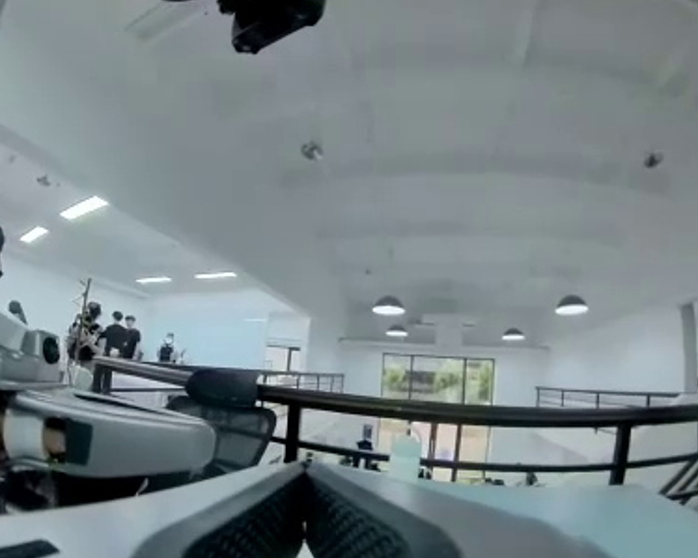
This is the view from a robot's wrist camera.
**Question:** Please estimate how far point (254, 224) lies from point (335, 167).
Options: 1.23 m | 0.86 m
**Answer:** 1.23 m

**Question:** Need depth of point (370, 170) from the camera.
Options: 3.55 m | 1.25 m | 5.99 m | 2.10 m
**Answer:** 3.55 m

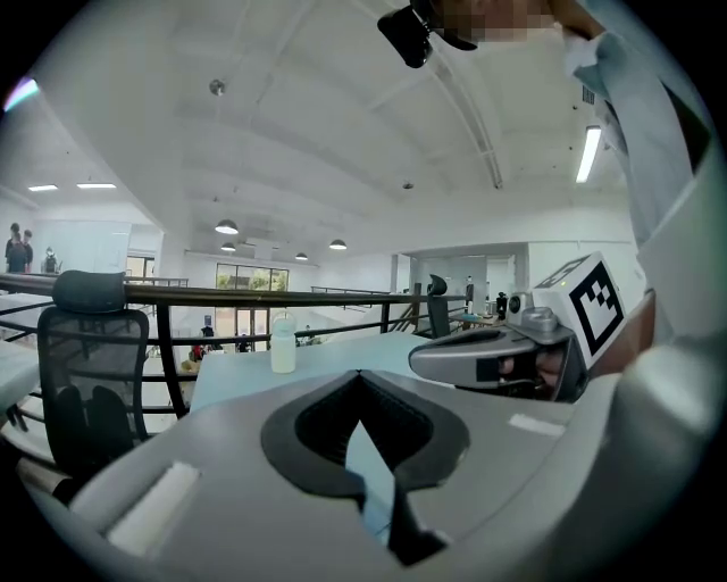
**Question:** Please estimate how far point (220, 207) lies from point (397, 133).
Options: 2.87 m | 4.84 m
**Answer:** 4.84 m

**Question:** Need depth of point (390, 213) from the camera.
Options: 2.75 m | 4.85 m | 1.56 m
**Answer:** 4.85 m

